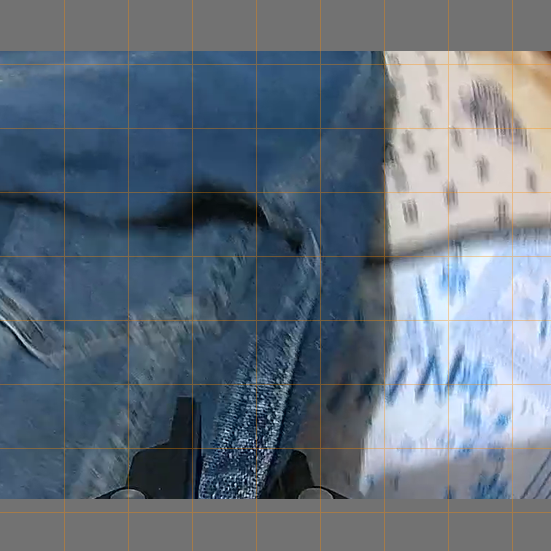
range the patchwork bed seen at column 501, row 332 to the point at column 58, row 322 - 163 mm
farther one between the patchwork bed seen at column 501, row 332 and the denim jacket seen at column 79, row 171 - the denim jacket
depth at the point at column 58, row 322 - 157 mm
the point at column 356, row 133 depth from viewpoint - 177 mm
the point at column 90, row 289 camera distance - 166 mm
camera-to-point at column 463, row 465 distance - 122 mm
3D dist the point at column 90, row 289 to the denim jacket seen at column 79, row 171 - 59 mm
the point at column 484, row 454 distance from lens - 122 mm
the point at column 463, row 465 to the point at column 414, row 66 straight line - 192 mm
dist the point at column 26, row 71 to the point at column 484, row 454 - 299 mm
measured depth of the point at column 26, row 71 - 224 mm
